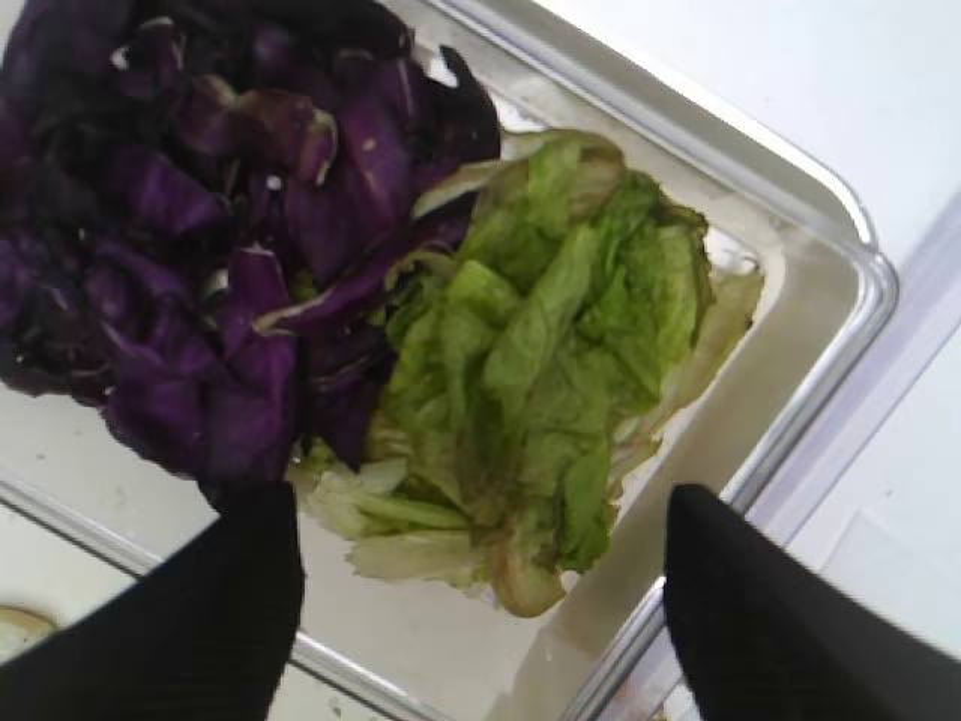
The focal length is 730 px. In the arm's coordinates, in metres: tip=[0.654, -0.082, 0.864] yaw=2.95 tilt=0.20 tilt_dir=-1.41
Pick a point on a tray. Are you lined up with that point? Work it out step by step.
Tray: pixel (418, 649)
Spot straight below the gripper: (494, 463)
Offset right in the picture ≈ -0.024 m
Offset up in the picture ≈ -0.075 m
Picture right, in the arm's axes = (cos(yaw), sin(yaw)) = (cos(2.95), sin(2.95)) = (-0.982, 0.190)
Picture up, in the arm's axes = (-sin(yaw), cos(yaw)) = (-0.190, -0.982)
Move = offset right × picture right + offset up × picture up = -0.024 × (-0.982, 0.190) + (-0.075) × (-0.190, -0.982) = (0.038, 0.069) m
Target = tip + move = (0.654, -0.082) + (0.038, 0.069) = (0.692, -0.013) m
Length of the move = √(0.038² + 0.069²) = 0.079 m
Lined up (within 0.02 m)? 0.079 ≥ 0.02, so no
